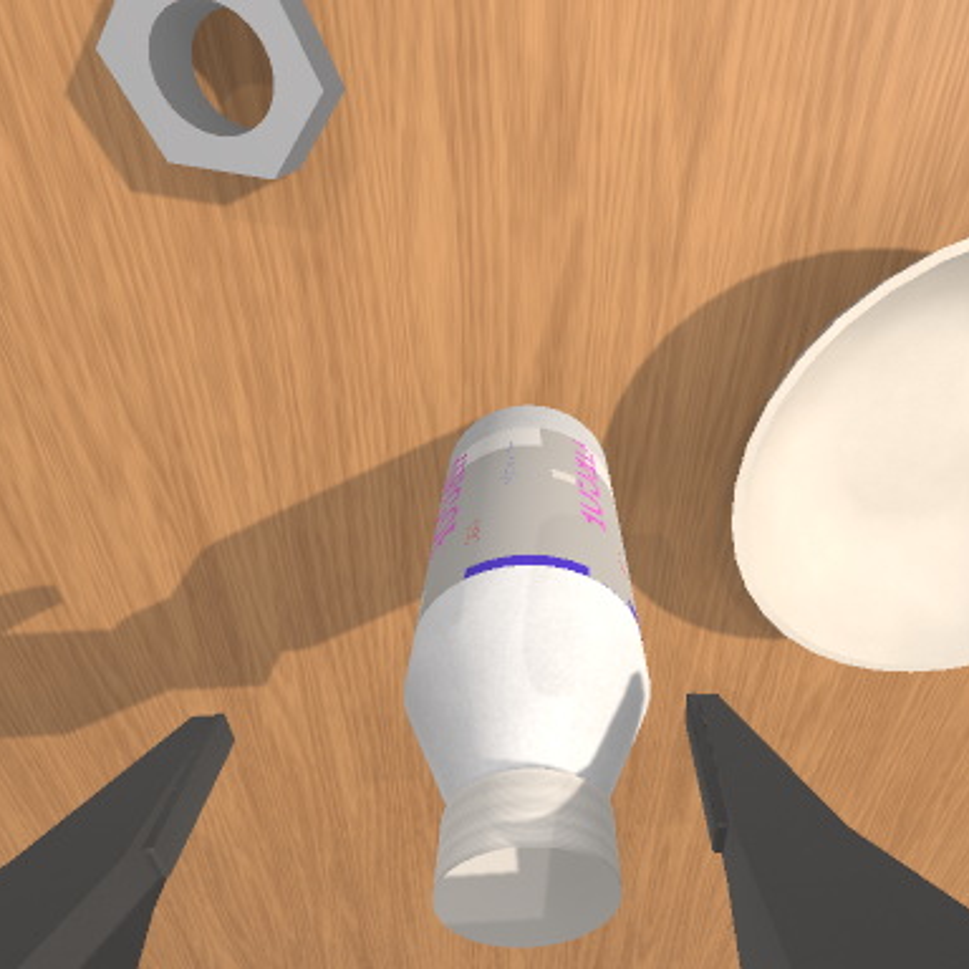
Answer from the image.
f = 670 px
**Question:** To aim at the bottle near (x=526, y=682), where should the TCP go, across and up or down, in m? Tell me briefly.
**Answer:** Just 0.013 m to the right and 0.009 m up.

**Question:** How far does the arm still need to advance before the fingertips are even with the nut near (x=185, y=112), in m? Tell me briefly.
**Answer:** 0.084 m ahead.

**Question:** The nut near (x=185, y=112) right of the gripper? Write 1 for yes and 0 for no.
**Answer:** 0

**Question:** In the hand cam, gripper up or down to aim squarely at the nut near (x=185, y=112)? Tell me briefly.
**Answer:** Go up to aim at the nut near (x=185, y=112).

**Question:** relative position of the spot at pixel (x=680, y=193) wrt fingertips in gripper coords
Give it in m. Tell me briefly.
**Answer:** Looks like 0.052 m to the right, 0.076 m up and 0.103 m forward.

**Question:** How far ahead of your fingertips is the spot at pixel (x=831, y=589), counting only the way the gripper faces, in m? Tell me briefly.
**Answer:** It's 0.089 m.

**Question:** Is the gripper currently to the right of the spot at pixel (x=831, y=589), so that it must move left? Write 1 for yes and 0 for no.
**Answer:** 0

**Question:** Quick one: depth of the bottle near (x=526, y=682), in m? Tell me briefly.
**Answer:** 0.120 m from the camera.

